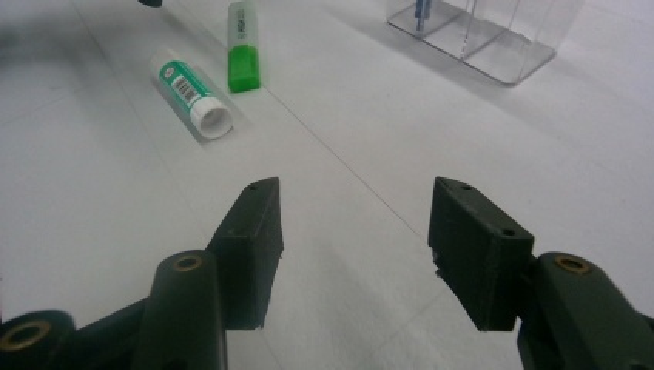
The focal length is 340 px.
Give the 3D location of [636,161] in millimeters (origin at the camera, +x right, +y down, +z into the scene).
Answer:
(176, -13, 190)

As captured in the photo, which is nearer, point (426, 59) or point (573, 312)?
point (573, 312)

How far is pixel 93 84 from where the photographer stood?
28.6cm

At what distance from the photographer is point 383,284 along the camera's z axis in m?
0.165

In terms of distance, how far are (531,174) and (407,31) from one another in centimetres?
15.8

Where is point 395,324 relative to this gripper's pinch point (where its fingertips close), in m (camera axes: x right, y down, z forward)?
(0.023, 0.058, 0.042)

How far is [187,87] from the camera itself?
0.750 feet

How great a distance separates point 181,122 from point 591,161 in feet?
0.877

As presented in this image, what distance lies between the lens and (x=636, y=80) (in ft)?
0.734

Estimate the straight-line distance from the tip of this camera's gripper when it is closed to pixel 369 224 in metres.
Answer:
0.075

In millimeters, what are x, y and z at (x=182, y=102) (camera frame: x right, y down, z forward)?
(-97, -56, 226)

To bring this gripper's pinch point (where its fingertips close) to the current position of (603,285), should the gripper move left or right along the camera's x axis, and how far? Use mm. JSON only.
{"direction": "right", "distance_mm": 41}

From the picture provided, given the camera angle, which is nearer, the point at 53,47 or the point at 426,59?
the point at 426,59

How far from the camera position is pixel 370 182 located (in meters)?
0.199

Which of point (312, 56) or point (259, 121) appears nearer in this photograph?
point (259, 121)

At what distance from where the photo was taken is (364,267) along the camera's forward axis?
171 mm

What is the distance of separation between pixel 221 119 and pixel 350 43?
5.08 inches

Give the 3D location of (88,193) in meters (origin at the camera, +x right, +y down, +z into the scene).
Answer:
(-0.155, 0.006, 0.217)

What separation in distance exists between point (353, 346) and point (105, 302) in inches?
5.13

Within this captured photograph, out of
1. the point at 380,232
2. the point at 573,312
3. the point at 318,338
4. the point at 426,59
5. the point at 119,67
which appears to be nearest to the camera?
the point at 573,312

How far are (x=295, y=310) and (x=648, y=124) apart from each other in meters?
0.236

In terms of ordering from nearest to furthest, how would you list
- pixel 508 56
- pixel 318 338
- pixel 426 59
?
pixel 318 338 → pixel 508 56 → pixel 426 59

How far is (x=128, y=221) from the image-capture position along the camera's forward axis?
20.1 cm

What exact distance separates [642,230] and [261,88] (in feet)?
0.811

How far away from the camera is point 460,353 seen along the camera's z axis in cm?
14.5

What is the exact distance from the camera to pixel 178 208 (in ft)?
0.666

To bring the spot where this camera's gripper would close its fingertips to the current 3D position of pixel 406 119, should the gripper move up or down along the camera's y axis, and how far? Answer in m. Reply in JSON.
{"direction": "up", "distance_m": 0.050}
